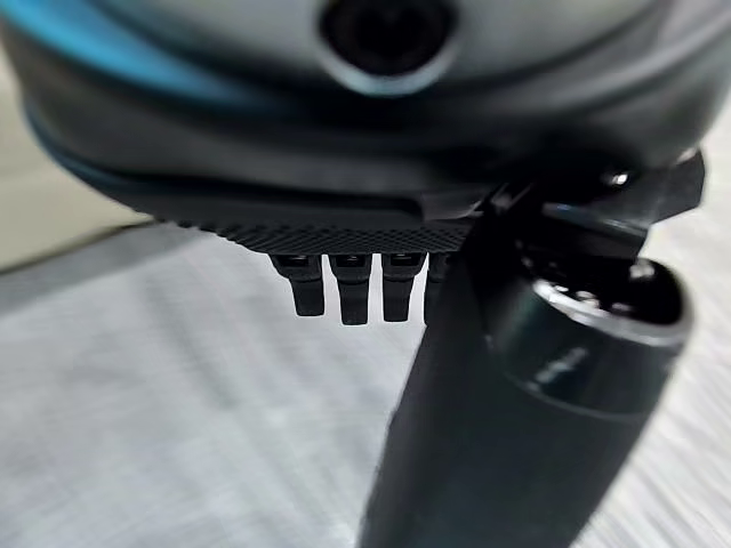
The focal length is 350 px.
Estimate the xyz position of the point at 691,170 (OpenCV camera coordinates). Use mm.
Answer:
(56, -21, 62)

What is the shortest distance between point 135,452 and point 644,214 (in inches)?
23.82

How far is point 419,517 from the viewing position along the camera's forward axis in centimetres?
7.3

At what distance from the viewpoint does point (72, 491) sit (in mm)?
430

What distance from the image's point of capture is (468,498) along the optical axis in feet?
0.21

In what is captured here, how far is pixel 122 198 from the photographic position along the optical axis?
0.06 meters

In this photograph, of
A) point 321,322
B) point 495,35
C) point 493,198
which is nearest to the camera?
point 495,35

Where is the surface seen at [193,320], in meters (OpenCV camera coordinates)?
(-0.303, 0.053, 0.557)

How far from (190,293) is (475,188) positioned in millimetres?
610

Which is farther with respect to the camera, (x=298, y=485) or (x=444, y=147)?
(x=298, y=485)

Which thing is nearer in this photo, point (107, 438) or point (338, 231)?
point (338, 231)

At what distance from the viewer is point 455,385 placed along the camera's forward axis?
6.3 cm

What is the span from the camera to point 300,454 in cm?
53.1

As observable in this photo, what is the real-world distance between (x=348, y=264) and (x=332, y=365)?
0.50m

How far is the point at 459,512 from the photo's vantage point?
66 mm

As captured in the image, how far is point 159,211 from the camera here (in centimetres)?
6.5

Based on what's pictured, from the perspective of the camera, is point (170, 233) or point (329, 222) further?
point (170, 233)

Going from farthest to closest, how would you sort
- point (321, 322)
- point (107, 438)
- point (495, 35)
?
point (321, 322) → point (107, 438) → point (495, 35)

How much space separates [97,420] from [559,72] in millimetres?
624

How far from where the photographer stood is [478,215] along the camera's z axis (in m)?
0.07

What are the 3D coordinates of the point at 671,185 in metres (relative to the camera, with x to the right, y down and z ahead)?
(0.051, -0.018, 0.061)

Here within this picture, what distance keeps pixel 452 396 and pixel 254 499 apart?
1.787 feet

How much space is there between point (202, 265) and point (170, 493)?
1.122ft
